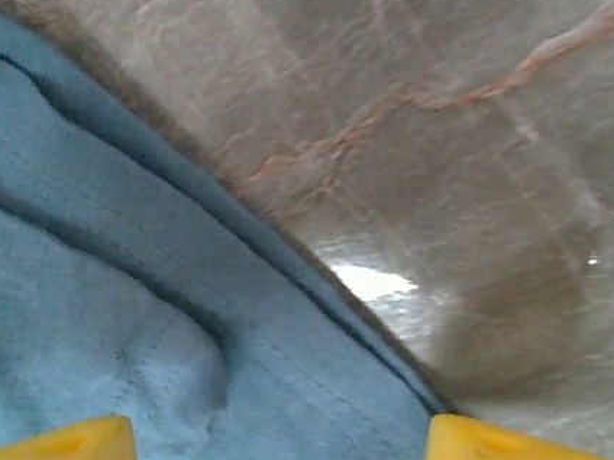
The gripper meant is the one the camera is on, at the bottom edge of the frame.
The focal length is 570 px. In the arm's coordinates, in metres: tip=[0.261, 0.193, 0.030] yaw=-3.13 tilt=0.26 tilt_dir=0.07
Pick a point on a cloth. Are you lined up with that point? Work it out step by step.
Cloth: pixel (29, 269)
Spot straight below the gripper: (297, 390)
Offset right in the image ≈ -0.045 m
Offset up in the image ≈ 0.024 m
Image right, in the arm's axes = (cos(yaw), sin(yaw)) = (cos(-3.13), sin(-3.13)) = (-1.000, -0.012)
Image up, in the arm's axes = (-sin(yaw), cos(yaw)) = (0.012, -1.000)
Move = offset right × image right + offset up × image up = -0.045 × (-1.000, -0.012) + 0.024 × (0.012, -1.000) = (0.045, -0.023) m
Goal = tip + move = (0.261, 0.193) + (0.045, -0.023) = (0.306, 0.170) m
Distance to move = √(0.045² + (-0.023)²) = 0.051 m
Lined up (within 0.02 m)? 0.051 ≥ 0.02, so no
